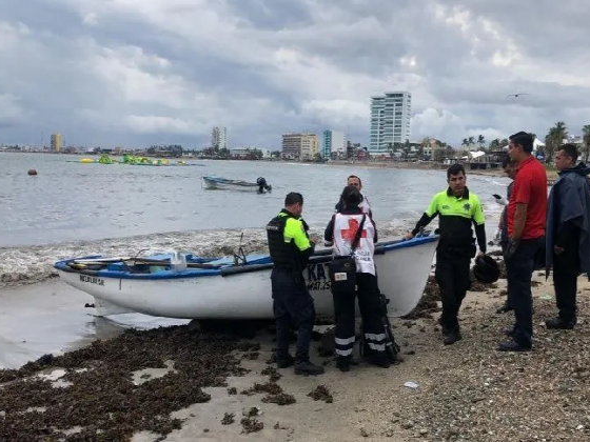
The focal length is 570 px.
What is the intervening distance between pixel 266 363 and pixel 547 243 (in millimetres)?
3488

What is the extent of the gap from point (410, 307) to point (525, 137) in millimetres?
2601

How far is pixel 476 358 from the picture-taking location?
232 inches

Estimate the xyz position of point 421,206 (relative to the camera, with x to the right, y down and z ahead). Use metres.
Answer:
(8.50, -0.95, 38.11)

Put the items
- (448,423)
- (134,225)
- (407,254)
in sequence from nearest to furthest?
(448,423) < (407,254) < (134,225)

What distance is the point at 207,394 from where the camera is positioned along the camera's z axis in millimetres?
5864

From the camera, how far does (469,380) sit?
5.35 metres

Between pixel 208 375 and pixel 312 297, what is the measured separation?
62.0 inches

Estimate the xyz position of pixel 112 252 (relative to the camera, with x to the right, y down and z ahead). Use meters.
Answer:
(-5.43, 0.92, 16.95)

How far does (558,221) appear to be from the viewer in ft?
20.3

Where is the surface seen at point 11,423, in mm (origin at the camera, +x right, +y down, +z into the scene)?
(-2554, 1825, 5139)

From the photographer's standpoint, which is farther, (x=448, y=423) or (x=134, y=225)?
(x=134, y=225)

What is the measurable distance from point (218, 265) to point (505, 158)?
4.21 metres

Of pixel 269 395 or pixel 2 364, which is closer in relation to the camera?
pixel 269 395

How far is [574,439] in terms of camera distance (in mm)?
4083

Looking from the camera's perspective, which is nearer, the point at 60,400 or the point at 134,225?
the point at 60,400

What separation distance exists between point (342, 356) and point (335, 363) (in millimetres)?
274

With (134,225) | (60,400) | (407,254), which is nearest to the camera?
(60,400)

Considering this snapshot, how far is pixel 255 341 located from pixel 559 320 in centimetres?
382

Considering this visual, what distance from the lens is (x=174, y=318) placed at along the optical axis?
27.5 ft

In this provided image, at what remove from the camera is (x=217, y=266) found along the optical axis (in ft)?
27.1

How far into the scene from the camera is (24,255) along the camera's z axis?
615 inches

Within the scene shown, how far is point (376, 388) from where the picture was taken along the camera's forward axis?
5.74 meters
